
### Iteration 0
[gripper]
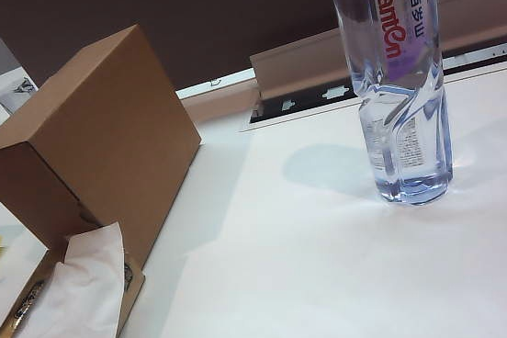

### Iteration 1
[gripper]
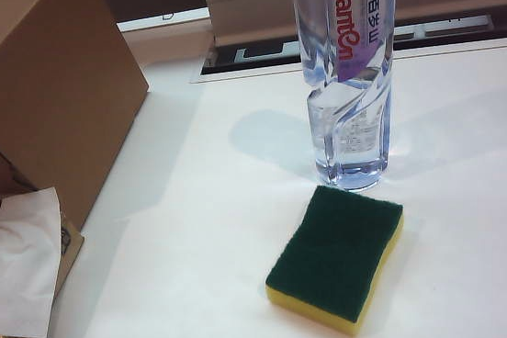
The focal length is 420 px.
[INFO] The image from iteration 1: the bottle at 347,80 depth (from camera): 28.2 cm
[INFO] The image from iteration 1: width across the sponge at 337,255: 6.7 cm
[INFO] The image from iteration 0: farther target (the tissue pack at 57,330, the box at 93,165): The box
